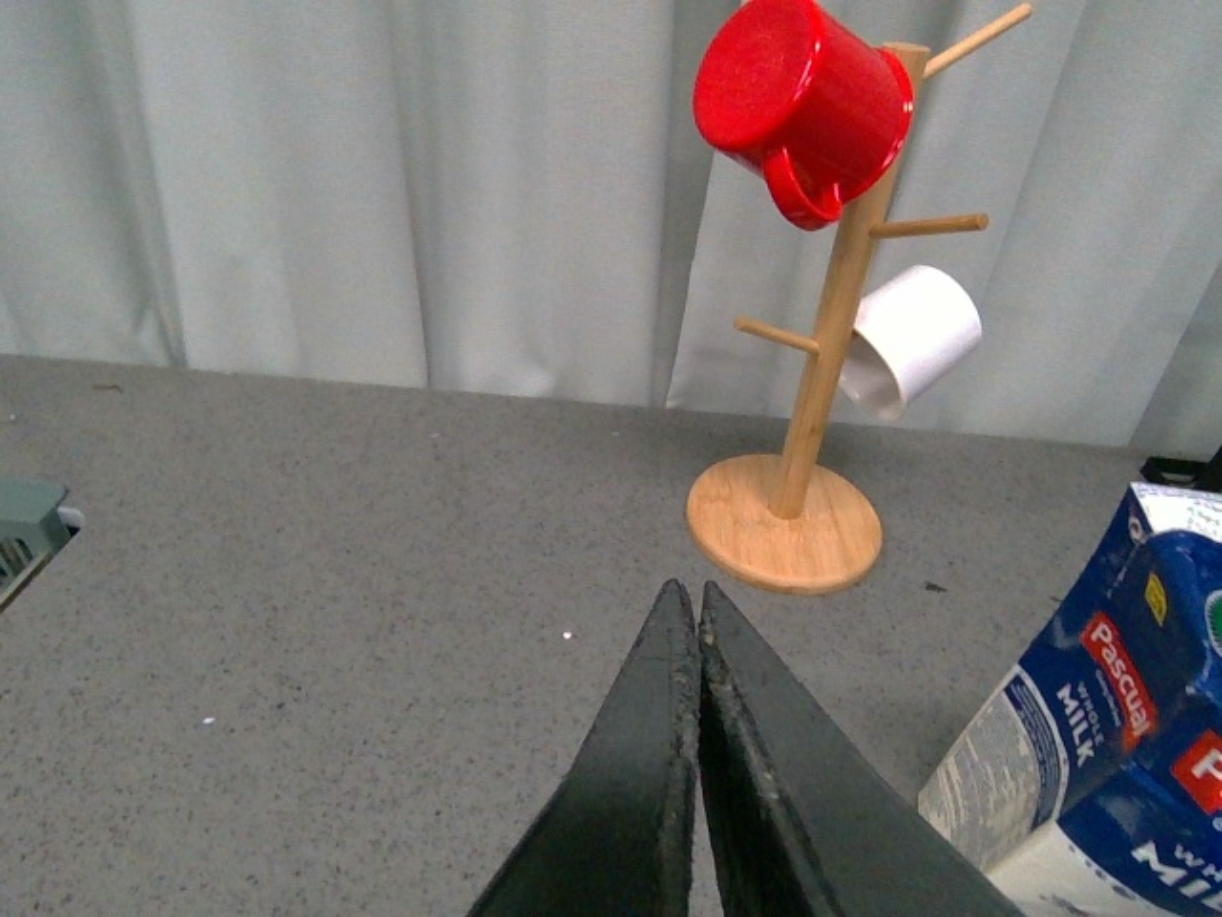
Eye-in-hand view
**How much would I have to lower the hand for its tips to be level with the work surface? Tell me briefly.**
To bring its tips level with the work surface, the hand must descend 25.5 centimetres.

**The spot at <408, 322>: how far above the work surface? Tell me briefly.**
Measured up from the work surface, the spot at <408, 322> is at 5.8 centimetres.

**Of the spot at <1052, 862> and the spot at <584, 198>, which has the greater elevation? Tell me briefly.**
The one that's higher is the spot at <584, 198>.

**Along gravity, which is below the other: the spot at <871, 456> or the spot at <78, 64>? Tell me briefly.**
Of the spot at <871, 456> and the spot at <78, 64>, the spot at <871, 456> is lower.

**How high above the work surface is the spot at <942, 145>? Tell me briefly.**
The spot at <942, 145> is 21.9 centimetres above the work surface.

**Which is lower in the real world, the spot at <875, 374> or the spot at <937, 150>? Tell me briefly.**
Of the spot at <875, 374> and the spot at <937, 150>, the spot at <875, 374> is lower.

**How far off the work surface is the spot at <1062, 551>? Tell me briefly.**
The spot at <1062, 551> is 0.0 centimetres above the work surface.

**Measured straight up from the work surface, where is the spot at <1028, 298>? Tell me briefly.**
The spot at <1028, 298> is 11.7 centimetres above the work surface.

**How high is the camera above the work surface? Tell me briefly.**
The camera is 33.0 centimetres above the work surface.

